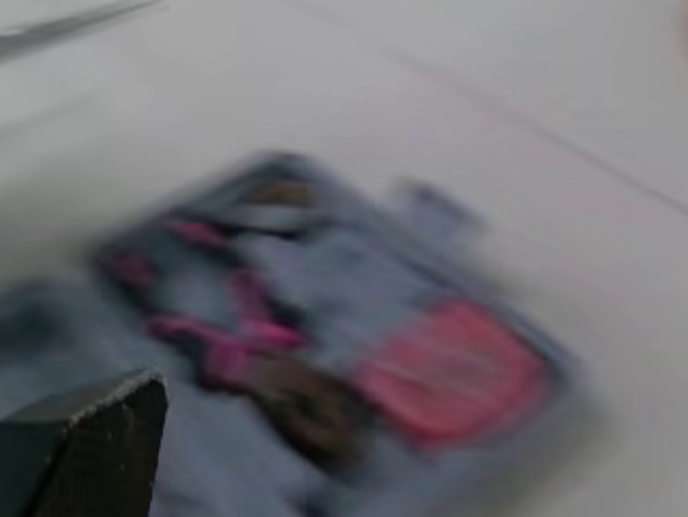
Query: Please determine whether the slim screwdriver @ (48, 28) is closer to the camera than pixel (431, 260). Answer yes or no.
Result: no
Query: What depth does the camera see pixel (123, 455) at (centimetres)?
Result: ~8.6 centimetres
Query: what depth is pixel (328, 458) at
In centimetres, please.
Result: ~27.4 centimetres
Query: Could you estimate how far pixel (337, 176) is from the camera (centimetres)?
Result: ~40.4 centimetres
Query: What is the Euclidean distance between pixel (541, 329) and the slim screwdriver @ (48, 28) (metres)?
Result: ~0.402 metres
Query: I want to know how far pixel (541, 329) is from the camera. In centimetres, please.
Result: ~30.7 centimetres
